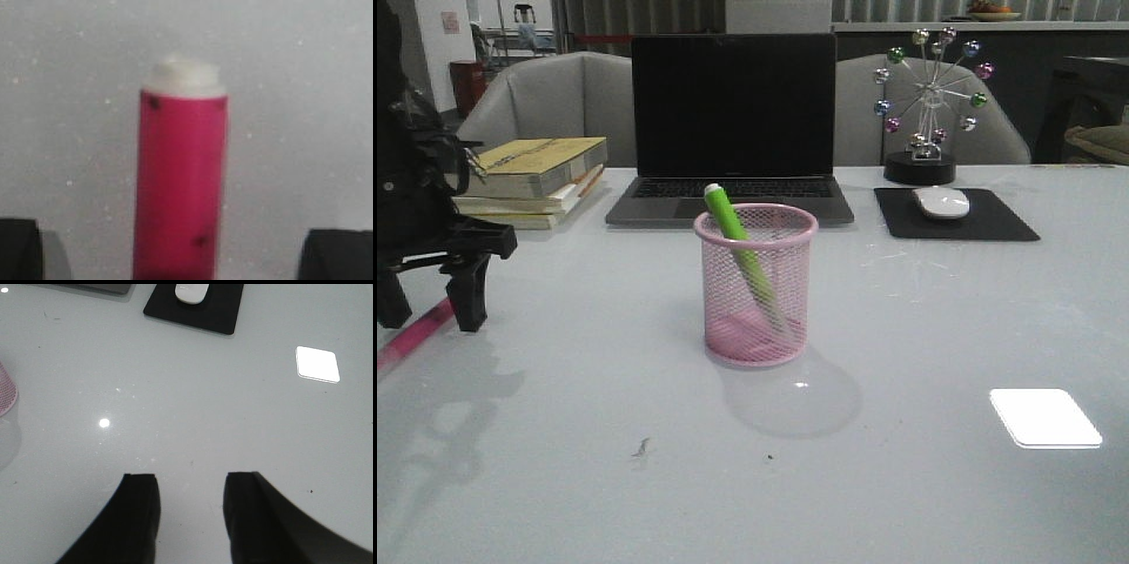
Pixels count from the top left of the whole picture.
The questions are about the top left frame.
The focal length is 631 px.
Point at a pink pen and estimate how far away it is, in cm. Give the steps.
Pixel: (175, 272)
Edges: (132, 259), (216, 262)
Size in the image = sqrt((216 - 132)^2 + (262 - 259)^2) = 84 px
Actual size ≈ 1.5 cm
Distance = focal length * actual size / size in the image = 631 * 1.5 / 84 = 11.3 cm
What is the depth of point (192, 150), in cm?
10.4
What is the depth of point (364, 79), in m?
0.12
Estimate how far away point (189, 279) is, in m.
0.11
